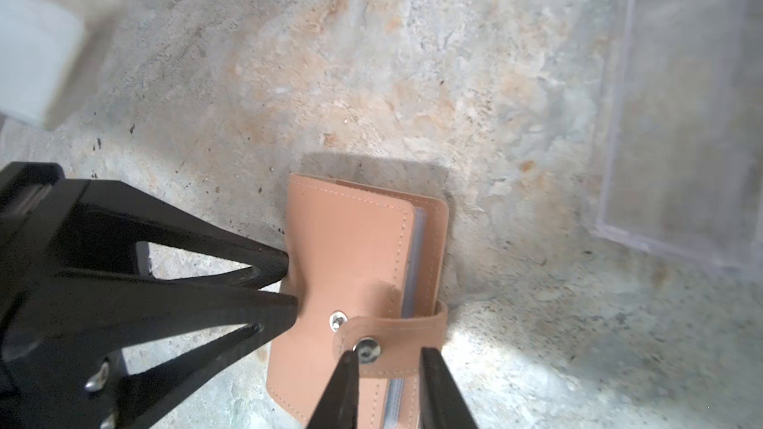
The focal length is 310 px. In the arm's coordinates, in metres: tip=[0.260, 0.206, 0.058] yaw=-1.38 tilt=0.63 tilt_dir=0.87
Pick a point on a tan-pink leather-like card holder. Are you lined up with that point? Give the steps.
Tan-pink leather-like card holder: pixel (348, 221)
Going straight down, the gripper lands at: (420, 331)
Gap right in the picture ~ -0.036 m
Gap up in the picture ~ 0.037 m
Picture right, in the arm's axes = (cos(yaw), sin(yaw)) = (cos(-1.38), sin(-1.38)) = (0.190, -0.982)
Picture up, in the arm's axes = (-sin(yaw), cos(yaw)) = (0.982, 0.190)
Move = gap right * picture right + gap up * picture up = -0.036 * (0.190, -0.982) + 0.037 * (0.982, 0.190) = (0.029, 0.042) m
Goal = tip + move = (0.260, 0.206) + (0.029, 0.042) = (0.289, 0.248) m
Length of the move = sqrt(0.029**2 + 0.042**2) = 0.051 m
Lined up (within 0.02 m)? 0.051 >= 0.02, so no
